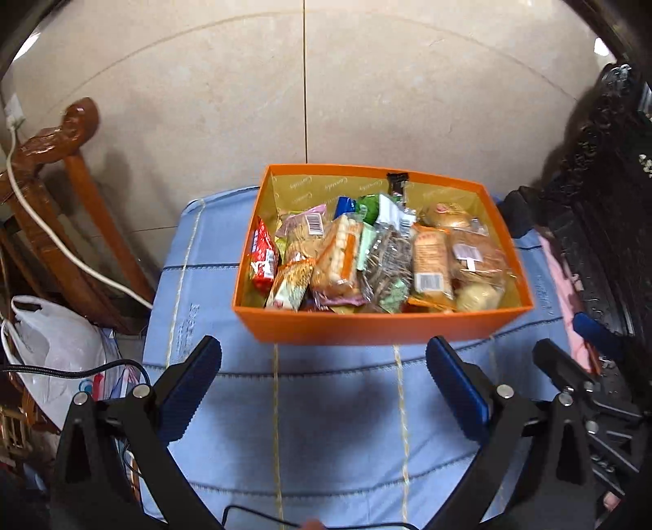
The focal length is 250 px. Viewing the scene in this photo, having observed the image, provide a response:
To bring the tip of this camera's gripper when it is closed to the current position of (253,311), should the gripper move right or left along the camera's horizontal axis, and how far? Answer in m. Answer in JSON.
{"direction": "left", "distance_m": 0.063}

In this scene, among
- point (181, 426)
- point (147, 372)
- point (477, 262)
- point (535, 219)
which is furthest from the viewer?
point (535, 219)

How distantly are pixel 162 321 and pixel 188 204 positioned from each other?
24.0 cm

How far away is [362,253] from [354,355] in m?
0.13

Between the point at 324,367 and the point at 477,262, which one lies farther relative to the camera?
the point at 324,367

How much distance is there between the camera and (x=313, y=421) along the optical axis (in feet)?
0.87

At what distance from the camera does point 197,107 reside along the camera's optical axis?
286 millimetres

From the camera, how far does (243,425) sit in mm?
258

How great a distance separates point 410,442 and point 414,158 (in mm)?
437

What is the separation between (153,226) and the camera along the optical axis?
20.14 inches

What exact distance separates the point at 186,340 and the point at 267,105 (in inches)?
14.03

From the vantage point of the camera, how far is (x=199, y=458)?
0.23m

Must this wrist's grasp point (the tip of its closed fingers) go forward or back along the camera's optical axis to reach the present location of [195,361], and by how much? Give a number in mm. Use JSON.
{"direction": "back", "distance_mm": 49}

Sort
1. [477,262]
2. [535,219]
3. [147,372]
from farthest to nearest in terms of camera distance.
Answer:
[535,219] > [147,372] > [477,262]

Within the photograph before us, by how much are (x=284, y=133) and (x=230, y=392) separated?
1.246 feet

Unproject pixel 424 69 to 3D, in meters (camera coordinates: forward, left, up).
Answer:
(0.246, -0.140, 0.276)

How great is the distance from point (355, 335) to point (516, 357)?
283mm

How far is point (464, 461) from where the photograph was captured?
0.744 ft

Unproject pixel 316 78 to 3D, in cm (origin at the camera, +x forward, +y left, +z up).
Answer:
(26.9, 1.1, 25.8)

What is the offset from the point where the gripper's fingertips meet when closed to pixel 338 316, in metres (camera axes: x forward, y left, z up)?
(0.088, -0.013, -0.007)

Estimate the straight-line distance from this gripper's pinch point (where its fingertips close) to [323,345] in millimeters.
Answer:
188

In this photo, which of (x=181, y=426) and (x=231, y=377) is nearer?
(x=181, y=426)

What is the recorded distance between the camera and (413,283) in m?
0.26

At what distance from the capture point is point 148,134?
0.31m

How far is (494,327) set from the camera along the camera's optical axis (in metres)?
0.27

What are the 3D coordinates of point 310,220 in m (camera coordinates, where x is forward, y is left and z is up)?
(0.301, 0.016, 0.059)

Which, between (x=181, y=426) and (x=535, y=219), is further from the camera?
(x=535, y=219)
